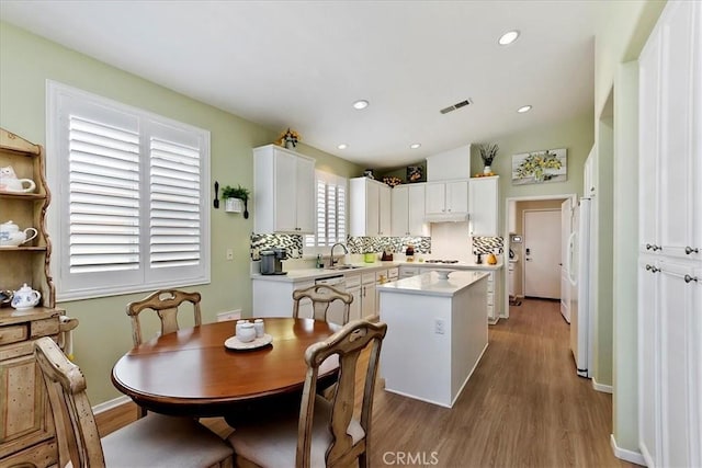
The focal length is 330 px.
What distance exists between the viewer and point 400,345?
2926mm

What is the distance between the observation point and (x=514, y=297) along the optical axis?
730 cm

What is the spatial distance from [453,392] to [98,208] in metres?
3.13

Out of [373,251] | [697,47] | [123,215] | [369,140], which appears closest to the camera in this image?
[697,47]

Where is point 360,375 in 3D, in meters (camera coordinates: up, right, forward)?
(-1.39, 0.09, 3.27)

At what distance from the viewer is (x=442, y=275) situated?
11.0 feet

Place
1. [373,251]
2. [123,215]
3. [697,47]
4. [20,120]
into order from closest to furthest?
[697,47] < [20,120] < [123,215] < [373,251]

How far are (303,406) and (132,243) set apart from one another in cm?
227

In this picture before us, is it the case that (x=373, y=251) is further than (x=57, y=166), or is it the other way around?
(x=373, y=251)

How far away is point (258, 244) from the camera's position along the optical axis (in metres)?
3.92

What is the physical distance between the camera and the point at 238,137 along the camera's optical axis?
12.1 ft

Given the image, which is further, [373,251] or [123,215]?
[373,251]

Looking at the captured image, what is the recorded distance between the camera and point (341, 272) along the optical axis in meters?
4.41

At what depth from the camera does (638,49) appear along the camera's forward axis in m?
1.87

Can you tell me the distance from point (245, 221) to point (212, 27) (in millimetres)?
1955

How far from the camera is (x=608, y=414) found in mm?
2543

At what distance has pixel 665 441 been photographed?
60.2 inches

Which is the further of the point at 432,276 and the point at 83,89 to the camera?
the point at 432,276

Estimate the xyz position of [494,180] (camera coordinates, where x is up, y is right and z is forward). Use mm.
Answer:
(872, 2321, 5383)

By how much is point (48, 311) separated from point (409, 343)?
2506 mm

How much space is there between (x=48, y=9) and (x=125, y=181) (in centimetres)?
115

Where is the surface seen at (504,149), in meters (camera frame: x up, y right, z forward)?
(1.45, 2.63, 5.70)

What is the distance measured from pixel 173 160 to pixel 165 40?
1.01 m
